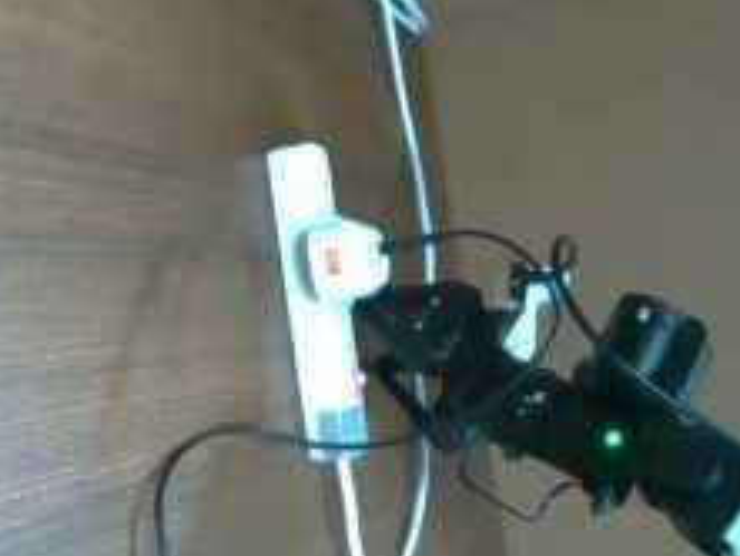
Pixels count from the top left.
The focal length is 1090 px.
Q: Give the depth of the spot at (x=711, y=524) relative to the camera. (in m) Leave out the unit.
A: 0.629
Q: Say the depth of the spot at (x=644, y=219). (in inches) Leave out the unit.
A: 40.3
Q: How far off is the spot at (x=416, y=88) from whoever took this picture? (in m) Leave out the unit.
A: 1.041
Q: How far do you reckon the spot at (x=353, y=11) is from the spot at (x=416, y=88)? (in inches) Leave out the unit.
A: 6.3
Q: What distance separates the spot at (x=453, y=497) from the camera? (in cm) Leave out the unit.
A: 94.5
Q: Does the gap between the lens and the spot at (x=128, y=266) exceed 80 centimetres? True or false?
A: False
